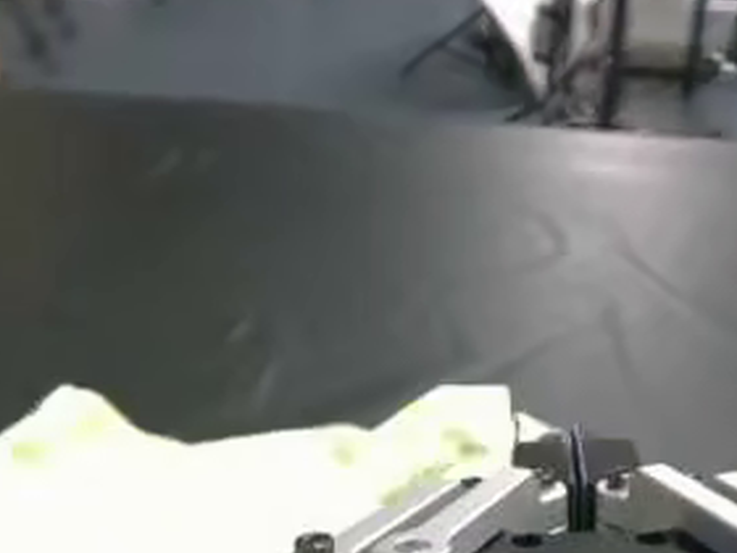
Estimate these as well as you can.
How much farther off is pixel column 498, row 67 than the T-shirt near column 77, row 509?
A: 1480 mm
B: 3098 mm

B: 3098 mm

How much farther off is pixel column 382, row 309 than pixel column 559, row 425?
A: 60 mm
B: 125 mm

A: 60 mm

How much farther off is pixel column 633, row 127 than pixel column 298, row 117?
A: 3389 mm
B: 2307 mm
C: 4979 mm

B: 2307 mm

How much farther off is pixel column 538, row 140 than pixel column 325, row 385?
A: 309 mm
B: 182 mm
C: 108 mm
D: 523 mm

B: 182 mm

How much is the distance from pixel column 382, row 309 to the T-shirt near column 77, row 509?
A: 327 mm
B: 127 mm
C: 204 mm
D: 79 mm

B: 127 mm

